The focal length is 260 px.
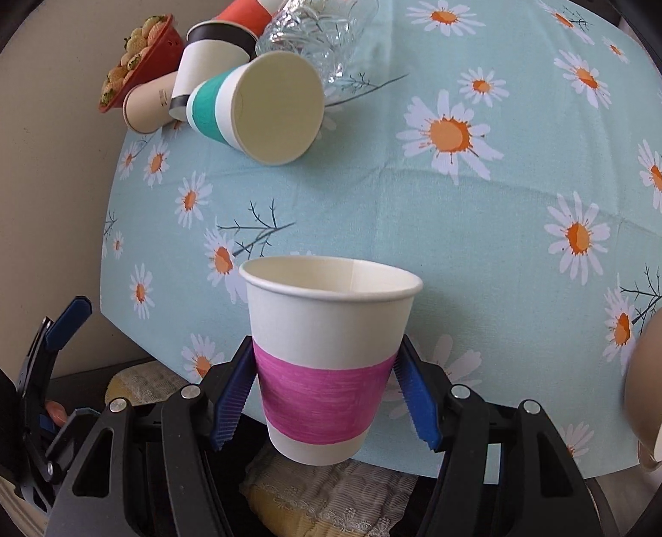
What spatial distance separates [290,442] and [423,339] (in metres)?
0.09

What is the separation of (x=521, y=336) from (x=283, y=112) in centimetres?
19.4

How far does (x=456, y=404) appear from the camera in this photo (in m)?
0.07

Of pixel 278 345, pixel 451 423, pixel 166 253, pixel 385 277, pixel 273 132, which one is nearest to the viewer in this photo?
pixel 451 423

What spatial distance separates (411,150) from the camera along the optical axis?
14.7 cm

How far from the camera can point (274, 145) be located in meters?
0.15

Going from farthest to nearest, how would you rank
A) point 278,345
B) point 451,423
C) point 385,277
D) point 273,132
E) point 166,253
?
1. point 166,253
2. point 273,132
3. point 385,277
4. point 278,345
5. point 451,423

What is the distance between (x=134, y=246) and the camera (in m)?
0.26

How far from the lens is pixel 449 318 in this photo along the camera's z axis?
0.14 m

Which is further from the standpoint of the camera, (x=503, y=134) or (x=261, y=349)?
(x=503, y=134)

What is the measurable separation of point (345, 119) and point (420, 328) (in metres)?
0.15

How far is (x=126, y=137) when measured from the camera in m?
0.30

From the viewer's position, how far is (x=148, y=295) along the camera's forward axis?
0.24m

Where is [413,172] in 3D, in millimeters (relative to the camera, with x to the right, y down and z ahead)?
(50, -58, 146)

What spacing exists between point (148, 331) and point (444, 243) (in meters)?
0.31

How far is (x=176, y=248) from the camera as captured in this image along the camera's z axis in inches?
8.78

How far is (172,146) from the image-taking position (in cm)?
23.8

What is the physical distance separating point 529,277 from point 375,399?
10.9 cm

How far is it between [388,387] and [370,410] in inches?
2.17

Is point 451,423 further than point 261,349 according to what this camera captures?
No

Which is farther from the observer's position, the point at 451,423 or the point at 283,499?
the point at 283,499

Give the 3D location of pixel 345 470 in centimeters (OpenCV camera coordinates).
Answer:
(2.8, 35.9, 36.8)

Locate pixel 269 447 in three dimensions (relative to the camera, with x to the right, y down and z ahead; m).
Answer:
(-0.110, 0.325, 0.388)
